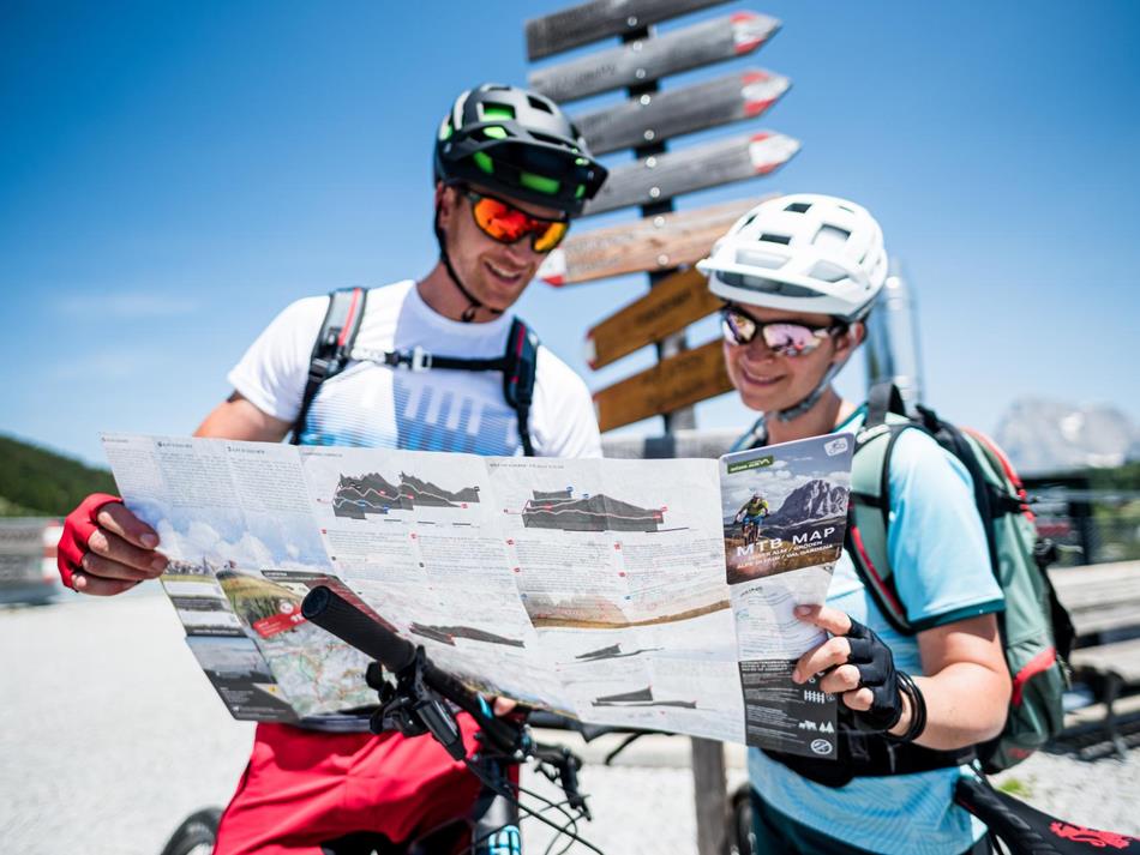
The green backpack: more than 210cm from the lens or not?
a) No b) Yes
a)
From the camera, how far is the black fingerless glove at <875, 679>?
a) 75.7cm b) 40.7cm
a)
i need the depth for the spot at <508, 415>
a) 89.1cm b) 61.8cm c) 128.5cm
c)
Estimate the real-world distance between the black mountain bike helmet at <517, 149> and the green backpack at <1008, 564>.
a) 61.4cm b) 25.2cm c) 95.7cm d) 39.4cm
c)
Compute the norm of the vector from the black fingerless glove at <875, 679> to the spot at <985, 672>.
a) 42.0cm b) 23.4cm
b)
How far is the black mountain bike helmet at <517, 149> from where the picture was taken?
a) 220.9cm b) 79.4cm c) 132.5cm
c)
